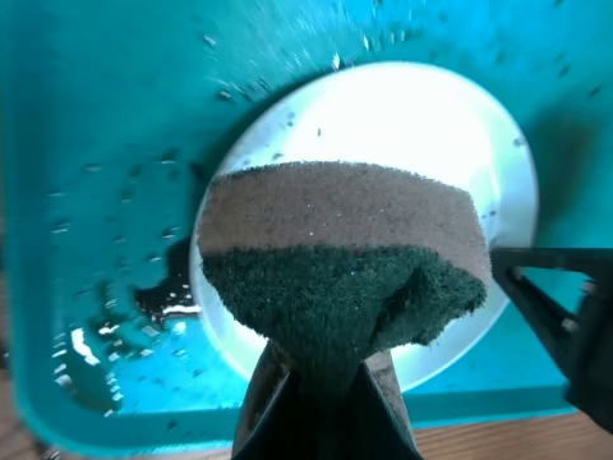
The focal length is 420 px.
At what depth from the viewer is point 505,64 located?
0.209m

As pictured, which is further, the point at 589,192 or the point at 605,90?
the point at 589,192

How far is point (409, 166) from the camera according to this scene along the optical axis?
216 mm

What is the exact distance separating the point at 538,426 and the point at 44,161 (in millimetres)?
394

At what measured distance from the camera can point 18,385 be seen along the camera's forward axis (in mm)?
199

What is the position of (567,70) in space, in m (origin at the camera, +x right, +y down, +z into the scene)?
(0.143, -0.087, 0.219)

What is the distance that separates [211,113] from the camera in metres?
0.184

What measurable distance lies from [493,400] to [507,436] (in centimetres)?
5.8

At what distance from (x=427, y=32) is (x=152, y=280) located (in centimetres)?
17.8

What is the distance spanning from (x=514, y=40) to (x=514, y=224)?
4.05 inches

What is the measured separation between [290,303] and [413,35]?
0.549 feet

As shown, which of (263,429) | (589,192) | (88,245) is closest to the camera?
(263,429)

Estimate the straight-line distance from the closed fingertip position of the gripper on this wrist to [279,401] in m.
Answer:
0.026

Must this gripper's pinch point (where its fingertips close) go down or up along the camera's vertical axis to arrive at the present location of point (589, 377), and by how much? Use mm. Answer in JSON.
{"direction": "down", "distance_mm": 30}

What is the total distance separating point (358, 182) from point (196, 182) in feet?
0.439

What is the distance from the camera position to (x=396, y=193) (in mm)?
75

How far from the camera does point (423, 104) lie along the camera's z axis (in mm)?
203

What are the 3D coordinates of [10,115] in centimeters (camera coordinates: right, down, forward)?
(-11.3, -4.4, 16.4)

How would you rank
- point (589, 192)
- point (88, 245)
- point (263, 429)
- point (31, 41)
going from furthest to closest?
point (589, 192) > point (88, 245) > point (31, 41) > point (263, 429)

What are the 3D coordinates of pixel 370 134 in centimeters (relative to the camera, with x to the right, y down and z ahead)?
(3.2, -4.7, 20.4)

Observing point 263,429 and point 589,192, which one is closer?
point 263,429

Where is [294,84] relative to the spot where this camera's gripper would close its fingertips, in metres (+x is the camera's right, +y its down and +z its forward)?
(-0.009, -0.100, 0.093)

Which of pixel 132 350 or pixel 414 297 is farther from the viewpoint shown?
pixel 132 350

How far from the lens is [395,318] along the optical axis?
0.078 m

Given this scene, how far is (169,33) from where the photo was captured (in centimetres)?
16.9

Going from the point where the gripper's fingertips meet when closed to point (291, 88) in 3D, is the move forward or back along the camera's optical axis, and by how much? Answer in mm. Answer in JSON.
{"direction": "forward", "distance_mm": 93}

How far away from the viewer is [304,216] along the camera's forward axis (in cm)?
7.0
